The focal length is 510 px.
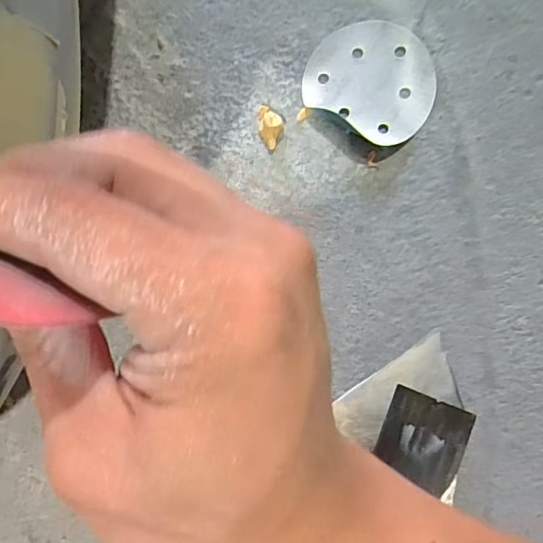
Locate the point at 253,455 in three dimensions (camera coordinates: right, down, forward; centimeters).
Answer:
(-0.4, 3.9, 11.0)

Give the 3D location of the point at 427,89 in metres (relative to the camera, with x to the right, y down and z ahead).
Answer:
(0.142, -0.166, 0.464)

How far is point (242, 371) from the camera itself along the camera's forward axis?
0.11 m

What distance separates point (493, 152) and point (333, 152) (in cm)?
14.2

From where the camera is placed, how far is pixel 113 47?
502 millimetres

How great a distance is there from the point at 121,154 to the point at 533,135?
1.422 ft

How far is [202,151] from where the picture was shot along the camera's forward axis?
1.611ft

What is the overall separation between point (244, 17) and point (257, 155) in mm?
135

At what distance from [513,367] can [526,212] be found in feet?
0.46

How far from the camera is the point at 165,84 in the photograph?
1.638ft

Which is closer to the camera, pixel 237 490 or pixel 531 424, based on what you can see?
pixel 237 490

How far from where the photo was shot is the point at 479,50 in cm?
46.3

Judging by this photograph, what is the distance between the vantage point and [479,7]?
46.2 centimetres

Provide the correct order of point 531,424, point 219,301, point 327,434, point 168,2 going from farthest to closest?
point 168,2 → point 531,424 → point 327,434 → point 219,301

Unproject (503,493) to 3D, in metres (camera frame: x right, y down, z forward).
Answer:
(0.207, 0.198, 0.455)

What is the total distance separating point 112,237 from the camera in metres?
0.10

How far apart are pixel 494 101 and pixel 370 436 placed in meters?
0.31

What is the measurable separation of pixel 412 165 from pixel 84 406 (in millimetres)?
407

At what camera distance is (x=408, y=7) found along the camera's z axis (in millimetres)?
468

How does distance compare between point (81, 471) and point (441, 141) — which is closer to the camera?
point (81, 471)

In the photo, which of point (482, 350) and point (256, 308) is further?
point (482, 350)

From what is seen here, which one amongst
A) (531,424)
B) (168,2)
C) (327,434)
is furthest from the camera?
(168,2)

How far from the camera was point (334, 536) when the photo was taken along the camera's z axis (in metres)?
0.14
